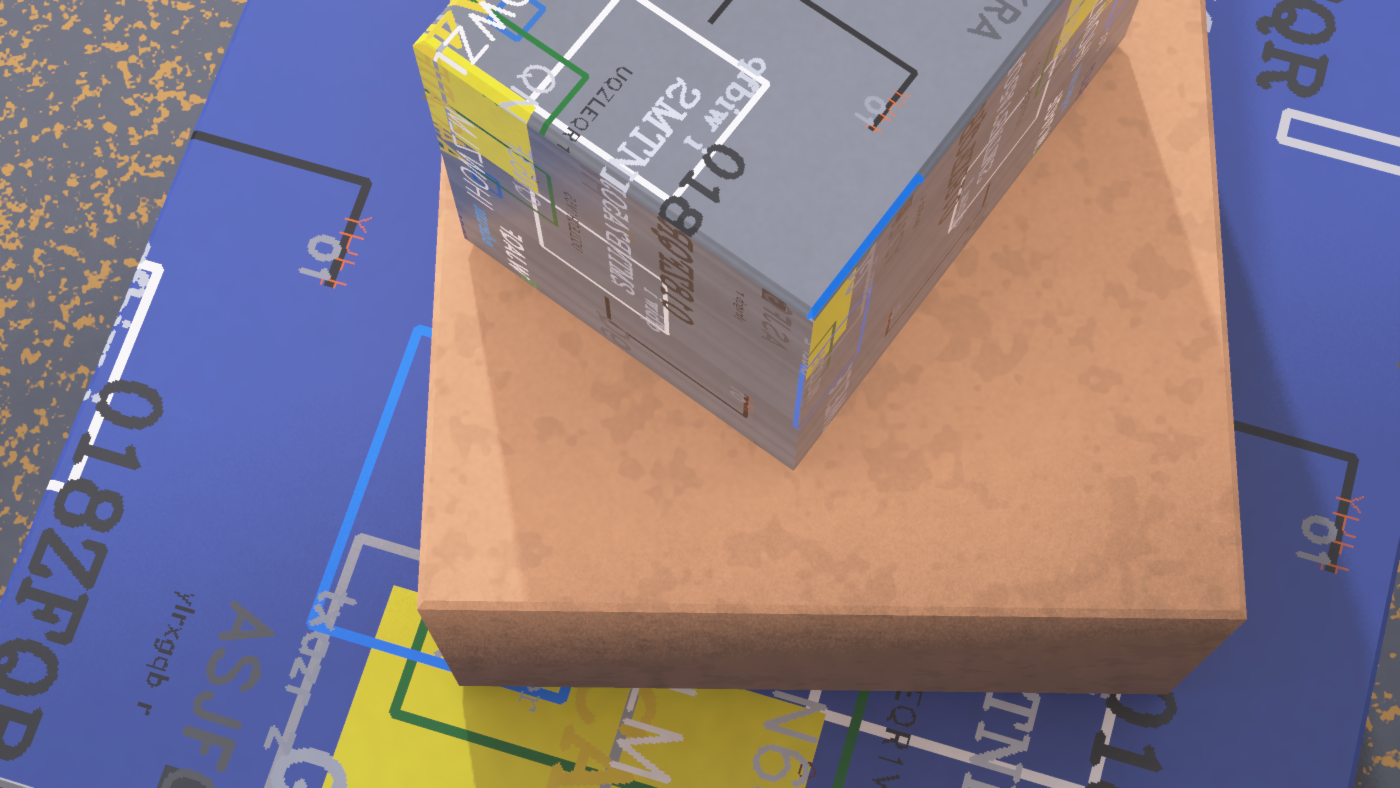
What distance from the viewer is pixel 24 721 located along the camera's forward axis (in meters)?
0.272

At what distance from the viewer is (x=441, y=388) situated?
0.239m

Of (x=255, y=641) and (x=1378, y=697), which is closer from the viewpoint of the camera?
(x=255, y=641)

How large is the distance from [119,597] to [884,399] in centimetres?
10.4

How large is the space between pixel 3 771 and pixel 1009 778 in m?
0.123

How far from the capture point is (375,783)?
0.269 metres

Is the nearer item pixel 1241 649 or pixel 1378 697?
pixel 1241 649

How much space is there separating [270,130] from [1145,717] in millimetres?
138

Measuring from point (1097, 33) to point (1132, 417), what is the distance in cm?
4.1

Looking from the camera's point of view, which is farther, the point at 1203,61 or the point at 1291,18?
the point at 1291,18

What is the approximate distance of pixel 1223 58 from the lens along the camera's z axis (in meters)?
0.300

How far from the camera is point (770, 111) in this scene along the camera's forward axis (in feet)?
0.648

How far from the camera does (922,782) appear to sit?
269 millimetres

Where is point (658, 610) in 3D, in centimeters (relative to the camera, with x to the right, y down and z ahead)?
(-0.4, 2.3, 23.2)

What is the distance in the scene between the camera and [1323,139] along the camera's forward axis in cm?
29.6

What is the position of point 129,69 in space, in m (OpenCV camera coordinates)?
(-0.116, -0.066, 0.446)

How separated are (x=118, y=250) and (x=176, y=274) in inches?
5.93

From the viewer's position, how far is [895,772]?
0.885 ft

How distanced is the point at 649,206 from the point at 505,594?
0.055 m

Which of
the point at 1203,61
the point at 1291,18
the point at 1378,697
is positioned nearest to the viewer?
the point at 1203,61

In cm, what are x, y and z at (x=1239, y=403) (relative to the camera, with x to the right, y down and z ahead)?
(7.0, 0.1, 28.5)

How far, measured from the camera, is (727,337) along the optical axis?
0.694 ft

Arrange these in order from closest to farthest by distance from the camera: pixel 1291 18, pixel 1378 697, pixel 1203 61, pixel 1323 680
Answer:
pixel 1203 61 → pixel 1323 680 → pixel 1291 18 → pixel 1378 697
